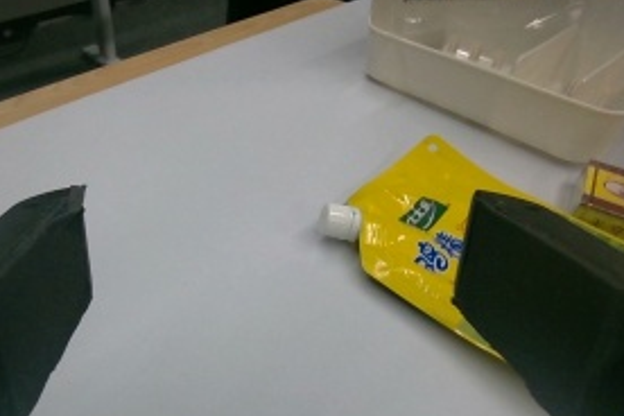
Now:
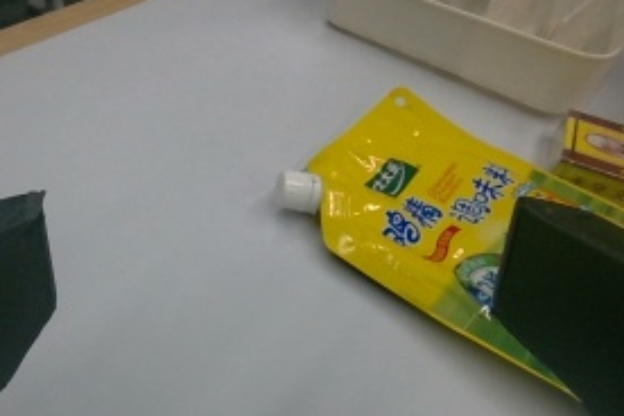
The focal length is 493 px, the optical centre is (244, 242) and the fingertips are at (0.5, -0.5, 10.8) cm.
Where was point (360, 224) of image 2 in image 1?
[394, 252]
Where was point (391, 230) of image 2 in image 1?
[422, 258]
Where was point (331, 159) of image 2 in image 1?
[369, 195]
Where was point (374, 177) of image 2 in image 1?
[407, 212]
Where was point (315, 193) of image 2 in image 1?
[355, 223]
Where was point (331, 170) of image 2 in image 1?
[369, 205]
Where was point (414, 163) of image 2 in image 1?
[444, 202]
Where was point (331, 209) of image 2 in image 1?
[368, 238]
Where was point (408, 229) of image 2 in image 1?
[437, 258]
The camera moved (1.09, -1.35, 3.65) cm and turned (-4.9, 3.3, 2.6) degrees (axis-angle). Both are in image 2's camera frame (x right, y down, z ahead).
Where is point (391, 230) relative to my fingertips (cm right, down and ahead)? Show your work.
Same point in image 1: (422, 258)
Lens distortion: small
Without the rotation = (422, 258) rotated by (4.9, -3.3, -2.6) degrees = (390, 209)
Disparity in y = 209 - 230 = -21 px
Pixels from centre = 209 - 242 = -33 px
Depth = (focal length * move down - pixels from centre * move ahead) / disparity = (493 * (-1.35) - (-33) * 3.65) / (-21) = (-665.55 - (-120.45)) / (-21) = -545.1 / (-21) = 26.0 cm
Right of the camera = (x - centre x) * depth / focal length = (391 - 244) * 26.0 / 493 = 7.8 cm
Down from the camera = (y - centre y) * depth / focal length = (230 - 242) * 26.0 / 493 = -0.6 cm
Offset = (right, down, depth) - fingertips = (7.8, -0.6, 26.0) - (0.5, -0.5, 10.8) = (7.3, -0.1, 15.2) cm
If I closed now, would that point be between the fingertips? no
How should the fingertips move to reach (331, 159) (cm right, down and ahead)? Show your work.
Same point in image 1: (369, 195)
Lens distortion: small
Without the rotation = (369, 195) rotated by (4.9, -3.3, -2.6) degrees = (337, 148)
Disparity in y = 148 - 159 = -11 px
Pixels from centre = 148 - 242 = -94 px
Depth = (focal length * move down - pixels from centre * move ahead) / disparity = (493 * (-1.35) - (-94) * 3.65) / (-11) = (-665.55 - (-343.1)) / (-11) = -322.45 / (-11) = 29.3 cm
Right of the camera = (x - centre x) * depth / focal length = (331 - 244) * 29.3 / 493 = 5.2 cm
Down from the camera = (y - centre y) * depth / focal length = (159 - 242) * 29.3 / 493 = -4.9 cm
Offset = (right, down, depth) - fingertips = (5.2, -4.9, 29.3) - (0.5, -0.5, 10.8) = (4.7, -4.4, 18.5) cm
If I closed now, would that point be between the fingertips? no
